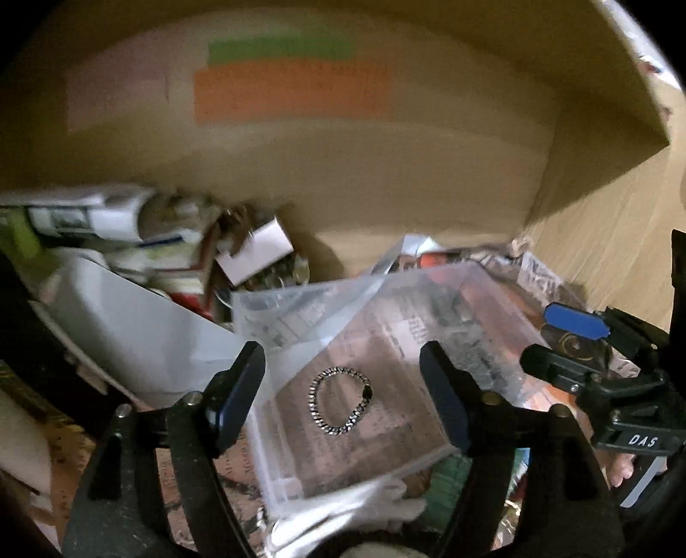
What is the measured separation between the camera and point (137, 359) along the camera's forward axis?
0.162m

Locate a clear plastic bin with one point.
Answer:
(257, 309)

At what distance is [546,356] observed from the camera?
4.29 inches

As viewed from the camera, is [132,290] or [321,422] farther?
[321,422]

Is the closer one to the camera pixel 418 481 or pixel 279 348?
pixel 418 481

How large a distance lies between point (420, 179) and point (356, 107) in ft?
0.418

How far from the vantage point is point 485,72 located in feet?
0.727

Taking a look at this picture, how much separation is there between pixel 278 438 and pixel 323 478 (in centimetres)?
5.0

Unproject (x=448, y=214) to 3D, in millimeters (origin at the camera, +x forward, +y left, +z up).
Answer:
(363, -156, 94)

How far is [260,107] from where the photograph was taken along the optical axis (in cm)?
21.5

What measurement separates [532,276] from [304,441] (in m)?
0.454

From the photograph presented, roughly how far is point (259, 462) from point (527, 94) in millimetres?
498

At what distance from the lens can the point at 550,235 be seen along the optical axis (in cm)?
35.3

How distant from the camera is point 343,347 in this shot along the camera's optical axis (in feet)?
0.859

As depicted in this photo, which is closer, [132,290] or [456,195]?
[132,290]

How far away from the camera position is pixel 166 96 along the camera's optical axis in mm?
171

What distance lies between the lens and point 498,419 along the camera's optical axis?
0.199 feet

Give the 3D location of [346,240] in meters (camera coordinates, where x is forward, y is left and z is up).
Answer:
(0.350, -0.004, 0.049)
